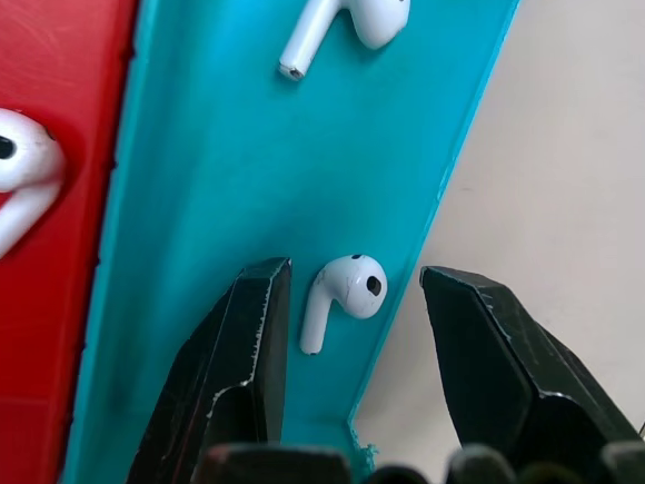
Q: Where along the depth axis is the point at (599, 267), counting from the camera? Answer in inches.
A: The distance between the lens and the point at (599, 267) is 5.6 inches.
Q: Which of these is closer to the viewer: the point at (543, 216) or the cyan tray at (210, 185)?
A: Between the cyan tray at (210, 185) and the point at (543, 216), the nearer to the camera turns out to be the cyan tray at (210, 185).
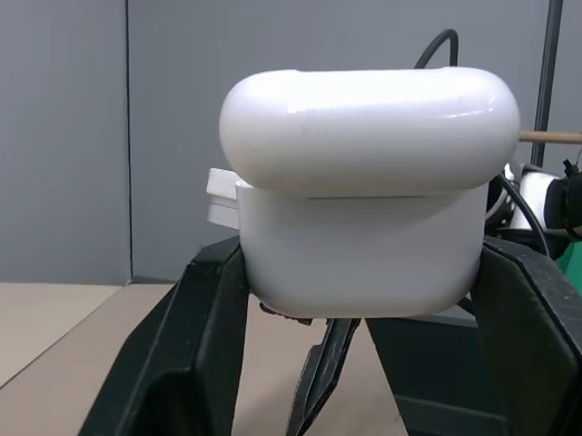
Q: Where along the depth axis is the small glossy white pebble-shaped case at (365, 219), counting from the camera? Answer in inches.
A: The distance between the lens and the small glossy white pebble-shaped case at (365, 219) is 3.3 inches.
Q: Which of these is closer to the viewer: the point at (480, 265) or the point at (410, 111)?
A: Between the point at (410, 111) and the point at (480, 265), the nearer to the camera turns out to be the point at (410, 111).
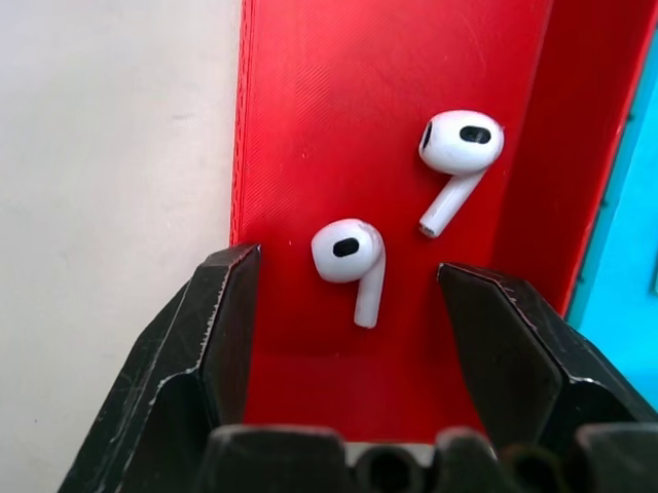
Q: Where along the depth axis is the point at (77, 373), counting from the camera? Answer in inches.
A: The distance between the lens and the point at (77, 373) is 4.6 inches.
